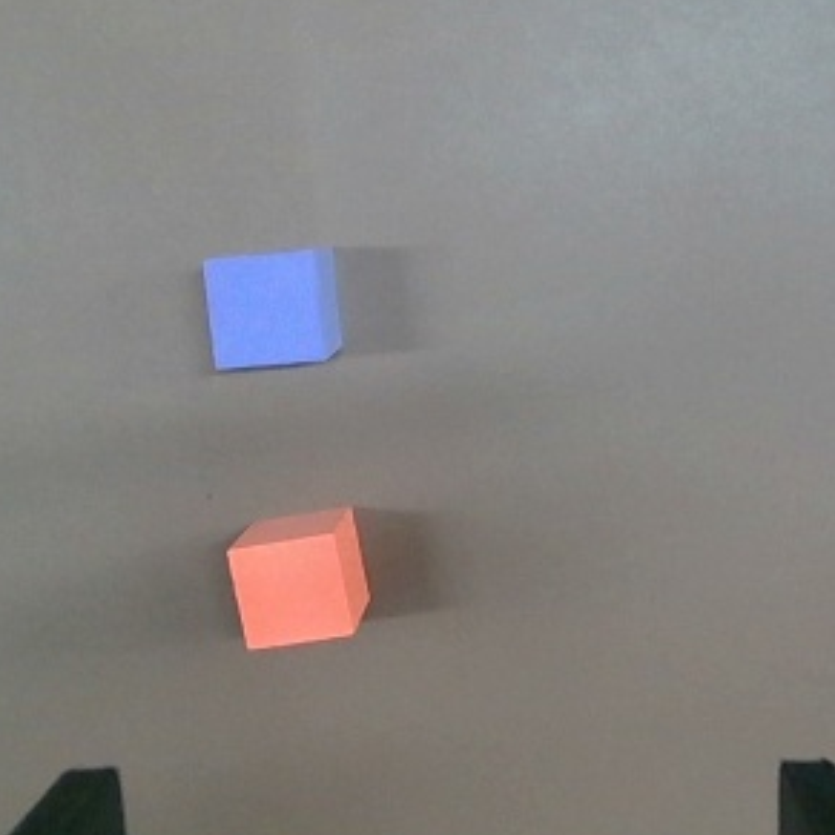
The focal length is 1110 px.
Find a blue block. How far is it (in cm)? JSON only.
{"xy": [274, 308], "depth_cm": 59.7}
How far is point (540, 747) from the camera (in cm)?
70.3
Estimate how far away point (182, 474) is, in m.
0.679
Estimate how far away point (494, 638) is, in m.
0.692
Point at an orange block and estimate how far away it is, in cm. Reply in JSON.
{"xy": [299, 572], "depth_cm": 62.0}
